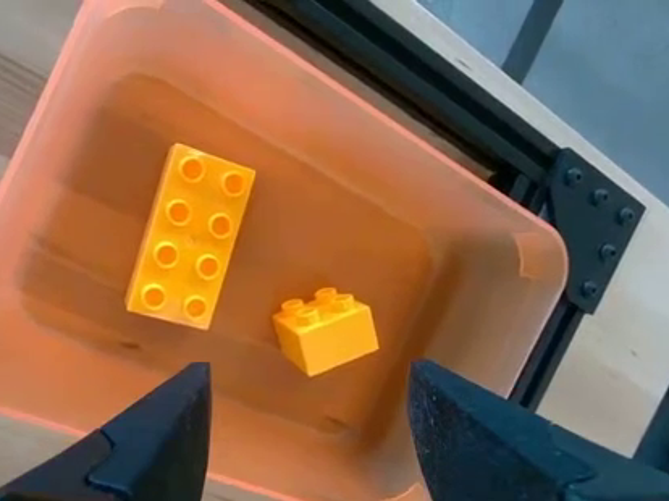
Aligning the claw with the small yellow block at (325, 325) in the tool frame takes 0.5 inches to the right and 1.1 inches down.
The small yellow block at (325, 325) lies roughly 3.8 inches from the fingertips.
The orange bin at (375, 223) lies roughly 5.8 inches from the fingertips.
